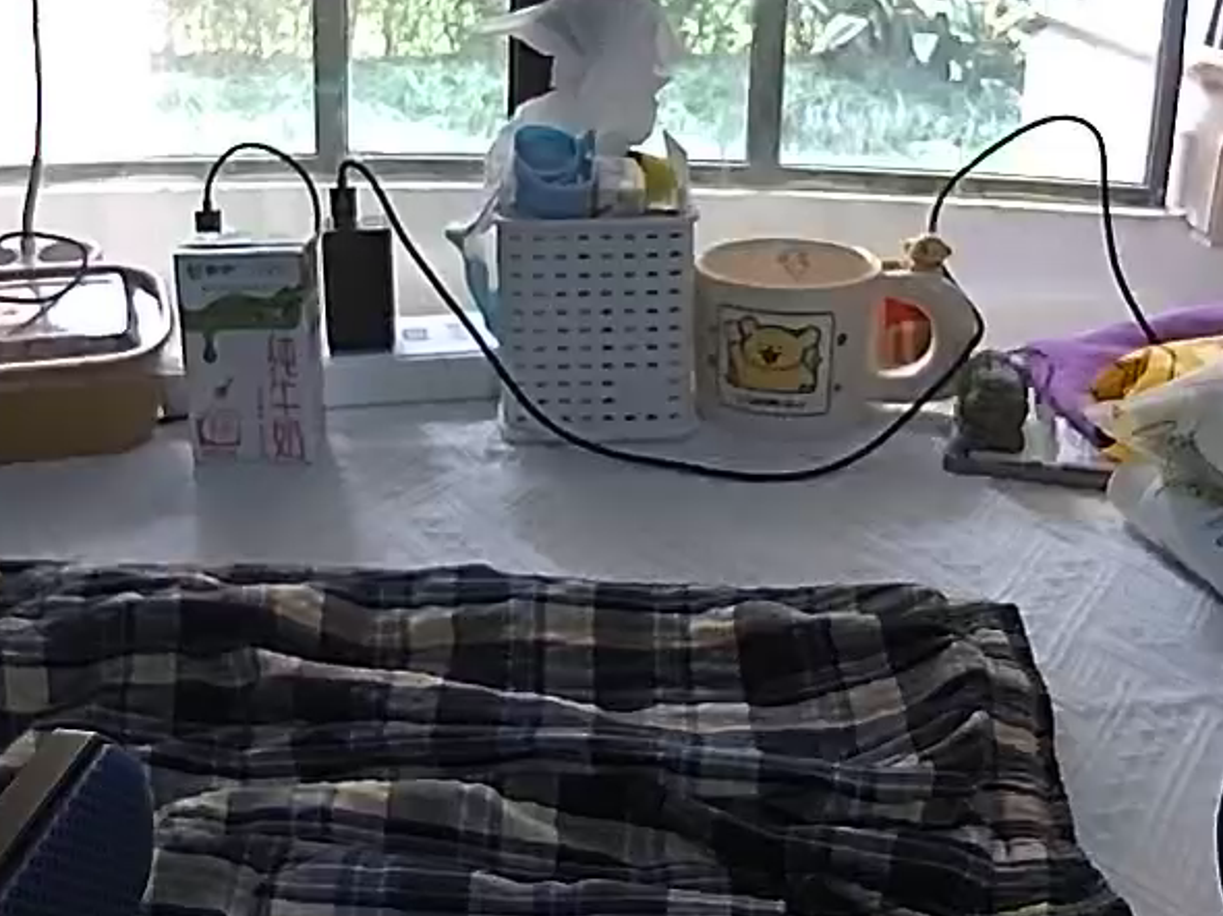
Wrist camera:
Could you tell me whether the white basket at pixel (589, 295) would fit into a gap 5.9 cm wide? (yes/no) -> no
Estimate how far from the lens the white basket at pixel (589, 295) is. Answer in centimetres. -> around 62 cm
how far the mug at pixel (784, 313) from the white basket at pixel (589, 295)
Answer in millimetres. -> around 97 mm
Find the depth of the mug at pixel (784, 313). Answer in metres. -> around 0.63 m
